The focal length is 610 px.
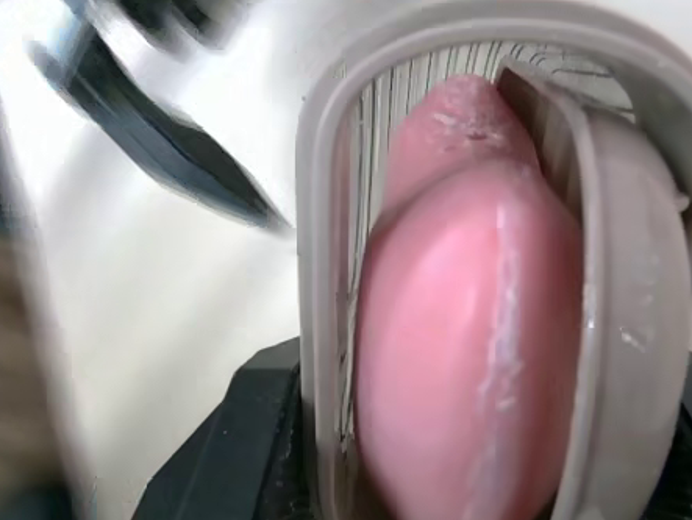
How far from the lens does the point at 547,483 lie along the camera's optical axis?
5.8 centimetres

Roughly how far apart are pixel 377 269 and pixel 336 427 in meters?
0.018

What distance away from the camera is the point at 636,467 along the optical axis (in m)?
0.056

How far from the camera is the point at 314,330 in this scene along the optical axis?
0.064m

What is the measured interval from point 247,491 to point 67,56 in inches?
5.83

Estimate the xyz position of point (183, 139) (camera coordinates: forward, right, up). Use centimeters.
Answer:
(16.6, -4.2, 3.1)

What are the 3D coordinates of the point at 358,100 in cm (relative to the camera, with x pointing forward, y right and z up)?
(6.4, 0.1, 1.6)

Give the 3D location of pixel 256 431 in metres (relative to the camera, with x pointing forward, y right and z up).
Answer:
(0.062, -0.009, -0.018)

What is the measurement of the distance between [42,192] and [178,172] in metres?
0.268

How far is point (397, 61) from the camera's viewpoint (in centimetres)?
6.4

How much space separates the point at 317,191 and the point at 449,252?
1.5 cm

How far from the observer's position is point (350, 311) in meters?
0.065

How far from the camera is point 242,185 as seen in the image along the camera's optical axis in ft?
0.547

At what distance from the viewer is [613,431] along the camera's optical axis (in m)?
0.054

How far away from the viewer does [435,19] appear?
0.063 m

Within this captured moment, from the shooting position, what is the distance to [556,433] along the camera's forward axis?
0.056 m
